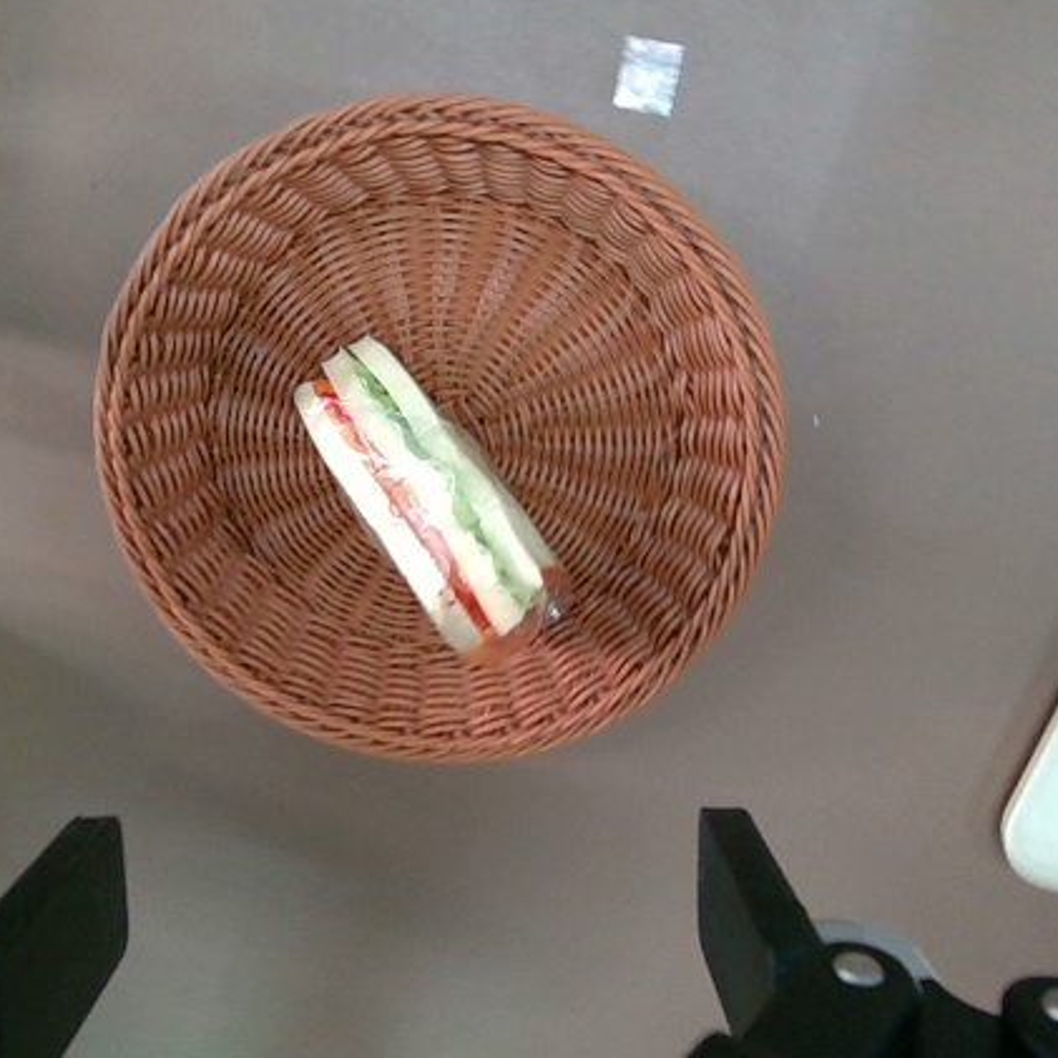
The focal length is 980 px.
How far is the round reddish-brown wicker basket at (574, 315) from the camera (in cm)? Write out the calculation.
Physical span ~ 29.2 cm
Edge pixels: (96, 428), (782, 428)
Span in pixels = 782 - 96 = 686 px
Distance = focal length * physical span / span in pixels = 980 * 29.2 / 686 = 41.7 cm
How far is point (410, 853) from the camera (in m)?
0.535
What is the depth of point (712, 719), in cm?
50.9
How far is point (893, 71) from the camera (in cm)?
42.3
